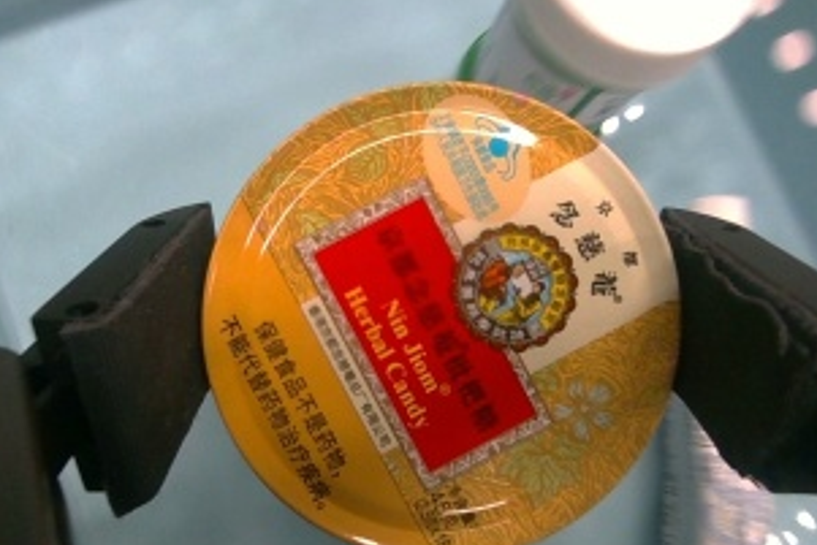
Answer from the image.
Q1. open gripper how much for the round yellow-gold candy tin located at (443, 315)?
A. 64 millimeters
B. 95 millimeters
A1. A

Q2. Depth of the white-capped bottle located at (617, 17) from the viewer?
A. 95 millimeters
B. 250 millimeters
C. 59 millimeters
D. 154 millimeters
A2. A

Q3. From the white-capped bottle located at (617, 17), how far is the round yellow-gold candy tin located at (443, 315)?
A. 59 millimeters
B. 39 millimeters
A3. A

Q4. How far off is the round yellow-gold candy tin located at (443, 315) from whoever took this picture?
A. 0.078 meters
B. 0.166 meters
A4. A

